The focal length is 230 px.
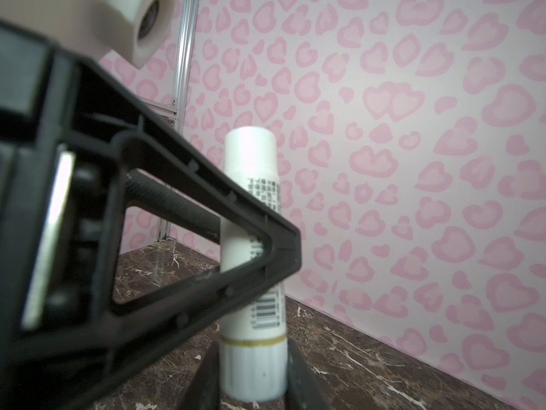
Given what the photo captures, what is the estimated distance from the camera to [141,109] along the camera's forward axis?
1.97 inches

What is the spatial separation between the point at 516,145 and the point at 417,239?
233mm

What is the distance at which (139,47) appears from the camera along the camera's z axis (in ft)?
0.297

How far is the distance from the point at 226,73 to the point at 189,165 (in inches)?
28.59

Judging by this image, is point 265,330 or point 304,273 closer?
point 265,330

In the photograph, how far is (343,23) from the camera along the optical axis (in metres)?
0.572

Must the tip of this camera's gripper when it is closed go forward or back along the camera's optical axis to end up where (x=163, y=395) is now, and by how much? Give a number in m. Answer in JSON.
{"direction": "forward", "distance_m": 0.215}

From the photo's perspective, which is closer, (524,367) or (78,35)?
(78,35)

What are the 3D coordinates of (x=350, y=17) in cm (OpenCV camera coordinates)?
(18.1, -41.7, 56.6)

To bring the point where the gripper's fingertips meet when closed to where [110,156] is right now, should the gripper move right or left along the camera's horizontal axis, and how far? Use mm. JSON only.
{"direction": "left", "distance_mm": 23}

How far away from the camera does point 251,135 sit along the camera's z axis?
0.091 metres

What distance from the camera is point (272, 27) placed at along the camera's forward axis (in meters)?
0.627

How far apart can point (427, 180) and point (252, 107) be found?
0.466 m

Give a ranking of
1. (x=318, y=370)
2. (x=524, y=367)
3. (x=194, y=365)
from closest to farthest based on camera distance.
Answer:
1. (x=194, y=365)
2. (x=318, y=370)
3. (x=524, y=367)

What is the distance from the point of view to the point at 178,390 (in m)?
0.321

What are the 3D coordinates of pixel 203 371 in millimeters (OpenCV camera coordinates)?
(-23, 50, 72)

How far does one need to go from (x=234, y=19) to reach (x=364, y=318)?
33.06 inches

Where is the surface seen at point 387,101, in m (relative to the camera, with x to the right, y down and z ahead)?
(0.257, -0.220, 0.549)

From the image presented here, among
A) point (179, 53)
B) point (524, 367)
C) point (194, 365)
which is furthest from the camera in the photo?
point (179, 53)

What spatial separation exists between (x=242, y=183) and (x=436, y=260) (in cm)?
59.1

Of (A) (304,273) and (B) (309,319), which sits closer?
(B) (309,319)

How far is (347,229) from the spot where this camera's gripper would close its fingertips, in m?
0.539

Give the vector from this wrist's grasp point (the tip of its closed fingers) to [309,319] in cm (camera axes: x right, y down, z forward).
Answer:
(9.4, 20.4, 46.3)

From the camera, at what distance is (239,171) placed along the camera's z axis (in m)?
0.087

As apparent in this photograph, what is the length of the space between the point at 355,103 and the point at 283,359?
596mm

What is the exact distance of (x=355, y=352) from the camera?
495 mm

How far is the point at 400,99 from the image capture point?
541 mm
